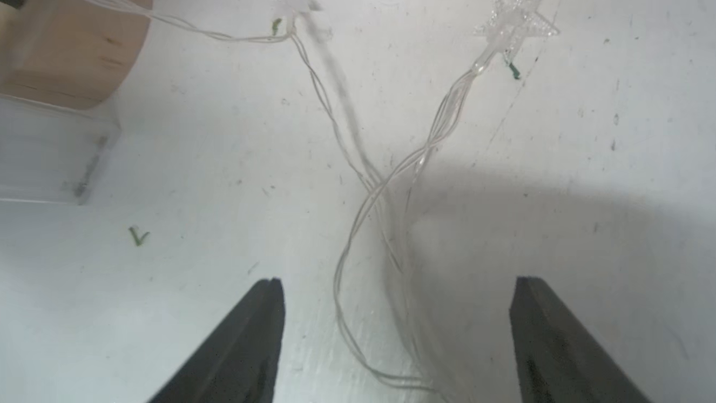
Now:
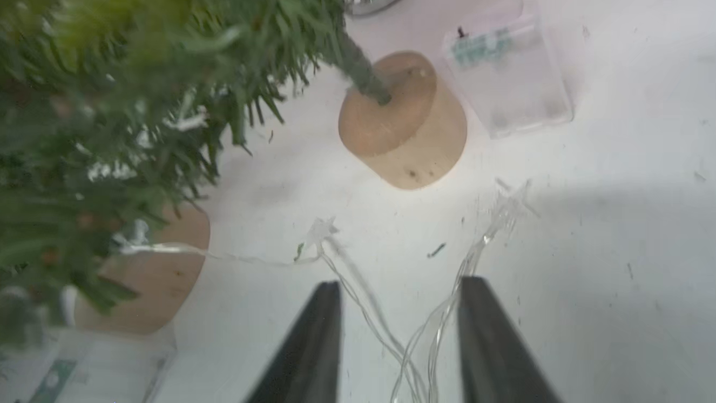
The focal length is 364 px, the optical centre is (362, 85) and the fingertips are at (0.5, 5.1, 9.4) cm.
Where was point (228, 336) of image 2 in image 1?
[181, 118]
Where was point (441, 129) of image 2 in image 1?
out of view
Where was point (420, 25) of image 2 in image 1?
out of view
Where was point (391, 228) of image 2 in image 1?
[412, 7]
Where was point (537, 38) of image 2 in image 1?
out of view
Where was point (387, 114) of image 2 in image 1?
out of view
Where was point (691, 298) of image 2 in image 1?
out of view
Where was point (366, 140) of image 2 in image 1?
out of view
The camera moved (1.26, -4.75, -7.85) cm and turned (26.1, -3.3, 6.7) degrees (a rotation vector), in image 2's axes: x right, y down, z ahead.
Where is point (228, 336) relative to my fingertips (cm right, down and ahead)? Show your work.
In image 1: (181, 118)
Lens distortion: small
Corrected for the turn = (181, 118) rotated by (-26.1, 3.3, -6.7) degrees = (194, 327)
Disparity in x = 194 - 228 = -34 px
Pixels from centre = 194 - 362 = -168 px
Depth = (focal length * move right - pixels from centre * move ahead) / disparity = (364 * 1.26 - (-168) * (-7.85)) / (-34) = (458.64 - 1318.8) / (-34) = -860.16 / (-34) = 25.3 cm
Right of the camera ≈ -9.4 cm
Down from the camera ≈ 16.3 cm
Offset = (right, down, depth) - fingertips = (-9.4, 16.3, 25.3) - (0.5, 5.1, 9.4) = (-9.9, 11.2, 15.9) cm
Between the fingers? no
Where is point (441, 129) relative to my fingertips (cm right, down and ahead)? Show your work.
In image 1: out of view, so can't triangulate
Estimated depth ≈ 21.7 cm
Right of the camera = (x - centre x) * depth / focal length = (441 - 362) * 21.7 / 364 = 4.7 cm
Down from the camera = (y - centre y) * depth / focal length = (129 - 85) * 21.7 / 364 = 2.6 cm
Offset = (right, down, depth) - fingertips = (4.7, 2.6, 21.7) - (0.5, 5.1, 9.4) = (4.2, -2.5, 12.3) cm
Between the fingers? no
